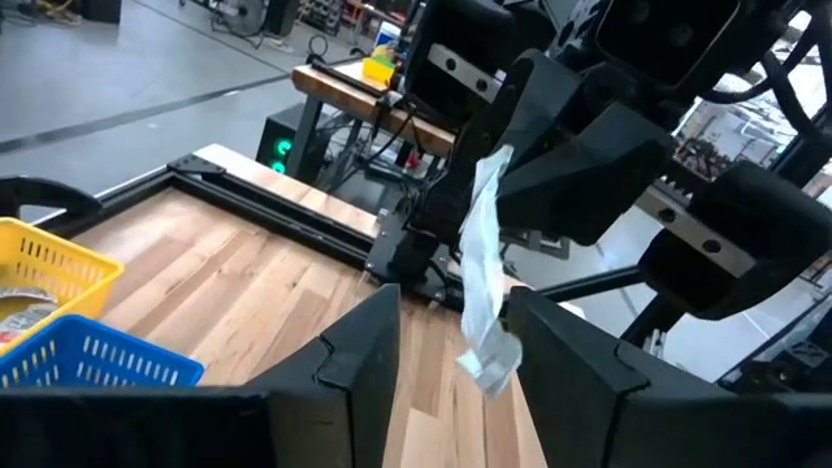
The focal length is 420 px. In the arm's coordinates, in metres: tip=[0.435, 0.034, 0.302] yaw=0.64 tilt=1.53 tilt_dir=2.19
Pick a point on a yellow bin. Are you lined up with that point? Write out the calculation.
Yellow bin: pixel (47, 264)
Where the gripper would land if lowered vertically: (457, 310)
Error right in the image ~ -0.275 m
Error up in the image ~ 0.243 m
Image right, in the arm's axes = (cos(yaw), sin(yaw)) = (cos(0.64), sin(0.64)) = (0.802, 0.597)
Image up, in the arm's axes = (-sin(yaw), cos(yaw)) = (-0.597, 0.802)
Move = error right * image right + error up * image up = -0.275 * (0.802, 0.597) + 0.243 * (-0.597, 0.802) = (-0.366, 0.031) m
Goal = tip + move = (0.435, 0.034) + (-0.366, 0.031) = (0.069, 0.065) m
Length of the move = sqrt((-0.366)**2 + 0.031**2) = 0.367 m
Lined up (within 0.02 m)? 0.367 >= 0.02, so no
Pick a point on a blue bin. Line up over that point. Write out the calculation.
Blue bin: pixel (79, 352)
Where the gripper would land if lowered vertically: (457, 310)
Error right in the image ~ -0.193 m
Error up in the image ~ 0.171 m, after correcting for the viewing angle (in raw pixels, the point is below the landing spot)
Image right, in the arm's axes = (cos(yaw), sin(yaw)) = (cos(0.64), sin(0.64)) = (0.802, 0.597)
Image up, in the arm's axes = (-sin(yaw), cos(yaw)) = (-0.597, 0.802)
Move = error right * image right + error up * image up = -0.193 * (0.802, 0.597) + 0.171 * (-0.597, 0.802) = (-0.257, 0.022) m
Goal = tip + move = (0.435, 0.034) + (-0.257, 0.022) = (0.178, 0.056) m
Length of the move = sqrt((-0.257)**2 + 0.022**2) = 0.258 m
Lined up before the move (within 0.02 m)? 0.258 >= 0.02, so no
